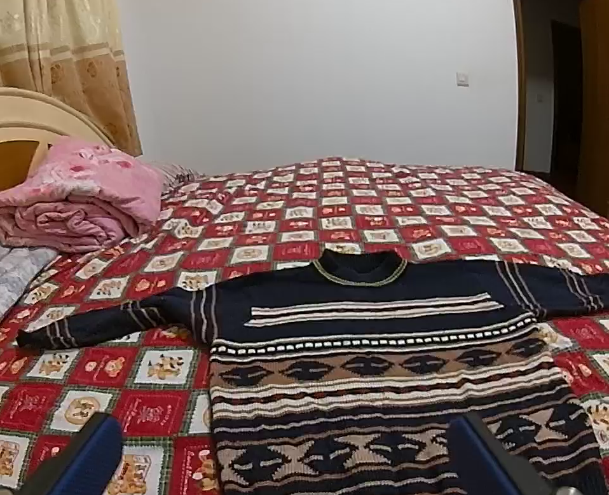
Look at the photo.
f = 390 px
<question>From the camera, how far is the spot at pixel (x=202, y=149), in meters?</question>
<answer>Roughly 2.213 meters from the viewpoint.</answer>
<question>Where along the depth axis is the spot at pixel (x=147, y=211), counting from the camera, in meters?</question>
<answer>It's 1.009 meters away.</answer>
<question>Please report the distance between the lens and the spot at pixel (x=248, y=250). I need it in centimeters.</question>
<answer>I'd say 82.9 centimeters.</answer>
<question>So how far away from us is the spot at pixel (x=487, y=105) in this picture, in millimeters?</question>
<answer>Approximately 2335 millimeters.</answer>
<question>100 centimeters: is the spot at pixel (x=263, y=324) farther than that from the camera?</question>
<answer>Nope</answer>
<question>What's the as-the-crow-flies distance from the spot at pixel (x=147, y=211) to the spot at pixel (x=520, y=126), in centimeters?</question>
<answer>Estimated: 253.6 centimeters.</answer>
